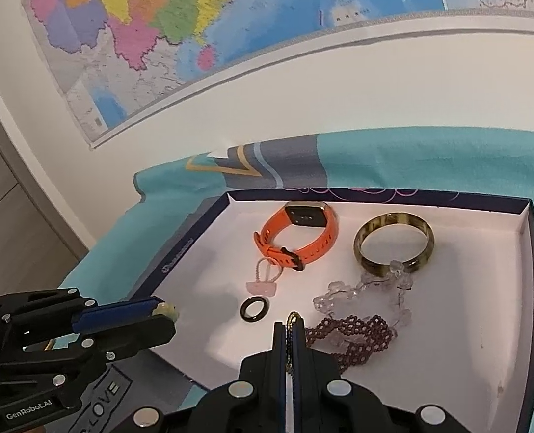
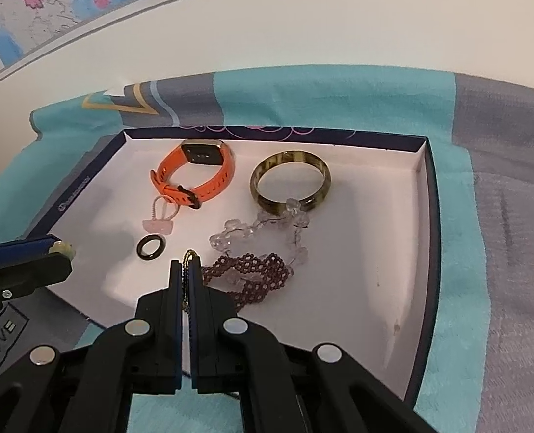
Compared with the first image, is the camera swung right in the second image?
yes

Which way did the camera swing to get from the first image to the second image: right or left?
right

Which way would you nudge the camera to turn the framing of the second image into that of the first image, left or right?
left

